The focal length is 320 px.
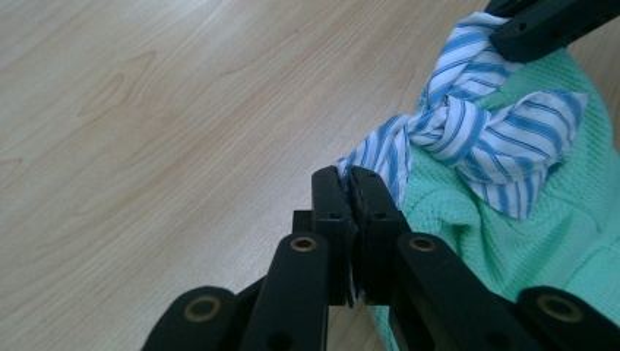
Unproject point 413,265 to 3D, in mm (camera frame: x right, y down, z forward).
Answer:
(20, 18, 63)

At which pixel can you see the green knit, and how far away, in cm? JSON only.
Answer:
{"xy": [512, 242], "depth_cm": 13.7}

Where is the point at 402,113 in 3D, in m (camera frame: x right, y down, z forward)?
(0.058, -0.039, 0.197)

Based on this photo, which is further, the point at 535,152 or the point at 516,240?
the point at 516,240

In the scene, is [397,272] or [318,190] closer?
[397,272]

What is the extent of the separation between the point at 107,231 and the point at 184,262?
4.5 cm

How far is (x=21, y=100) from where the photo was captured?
0.192 metres

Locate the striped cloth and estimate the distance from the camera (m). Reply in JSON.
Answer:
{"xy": [483, 138], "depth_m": 0.113}

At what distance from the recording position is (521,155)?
11.0cm

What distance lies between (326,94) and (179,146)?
95mm

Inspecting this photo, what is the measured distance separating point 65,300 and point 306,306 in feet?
0.520

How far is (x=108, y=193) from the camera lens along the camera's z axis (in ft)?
0.566

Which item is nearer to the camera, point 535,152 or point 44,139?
point 535,152

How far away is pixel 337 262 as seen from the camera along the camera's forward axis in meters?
0.079

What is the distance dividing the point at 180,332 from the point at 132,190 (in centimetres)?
14.6

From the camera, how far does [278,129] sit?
0.625 ft

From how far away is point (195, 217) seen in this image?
17.0 centimetres

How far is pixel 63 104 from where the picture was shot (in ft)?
0.629

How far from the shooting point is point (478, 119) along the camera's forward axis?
112mm
